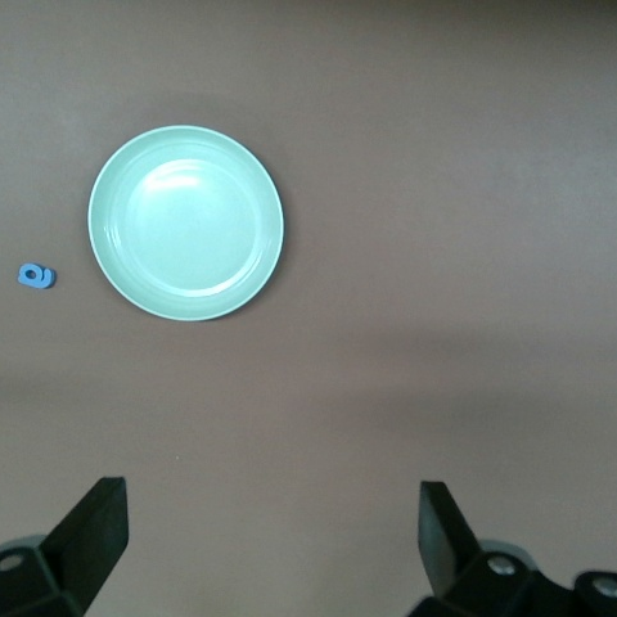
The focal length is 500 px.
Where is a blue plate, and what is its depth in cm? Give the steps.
Position in the image: (185, 219)
Edge pixels: (89, 223), (282, 223)
Size in pixels = 282 - 89 = 193 px
True size: about 19.7 cm
Distance = focal length * true size / size in pixels = 500 * 19.7 / 193 = 51.0 cm
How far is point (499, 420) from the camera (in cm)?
60.5
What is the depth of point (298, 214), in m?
0.543
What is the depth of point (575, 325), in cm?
59.0
